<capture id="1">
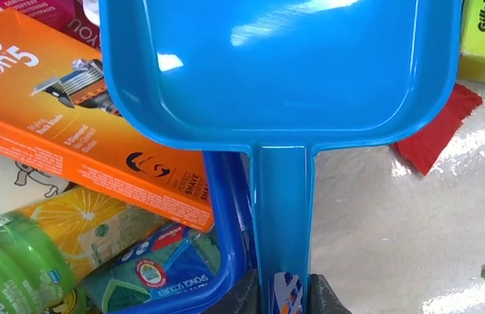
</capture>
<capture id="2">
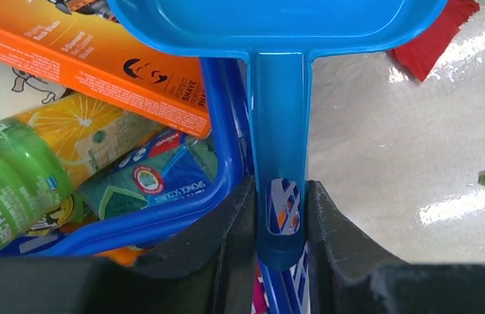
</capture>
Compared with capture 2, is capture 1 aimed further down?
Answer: no
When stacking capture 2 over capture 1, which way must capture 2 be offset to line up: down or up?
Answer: down
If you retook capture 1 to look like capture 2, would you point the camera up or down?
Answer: down
